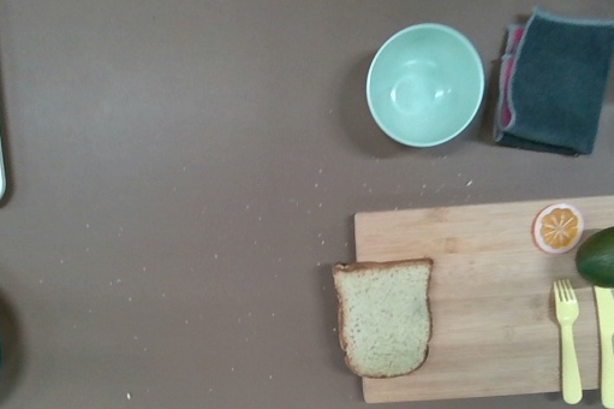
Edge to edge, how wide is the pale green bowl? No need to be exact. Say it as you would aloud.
one hundred eighteen millimetres
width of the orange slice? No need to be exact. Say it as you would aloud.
fifty-eight millimetres
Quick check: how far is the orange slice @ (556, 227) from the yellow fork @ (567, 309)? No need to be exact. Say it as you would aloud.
ninety-seven millimetres
